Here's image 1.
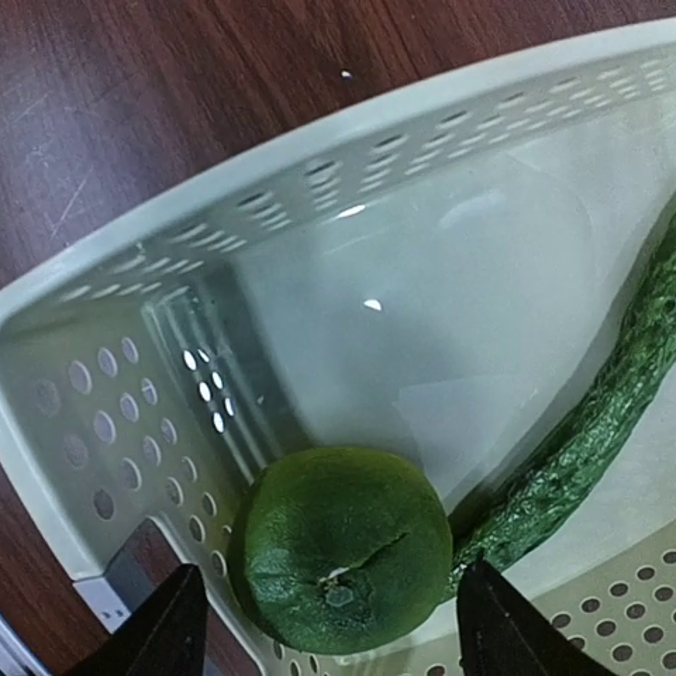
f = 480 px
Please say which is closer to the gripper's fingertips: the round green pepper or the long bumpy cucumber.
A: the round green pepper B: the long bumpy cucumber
A: the round green pepper
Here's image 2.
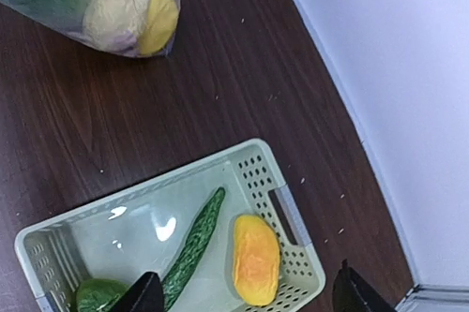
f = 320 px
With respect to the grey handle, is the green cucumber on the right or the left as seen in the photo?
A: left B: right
A: left
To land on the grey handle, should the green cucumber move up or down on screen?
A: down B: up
B: up
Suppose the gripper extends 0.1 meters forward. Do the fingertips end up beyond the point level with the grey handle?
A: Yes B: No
B: No
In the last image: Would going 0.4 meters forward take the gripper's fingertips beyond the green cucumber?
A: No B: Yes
B: Yes
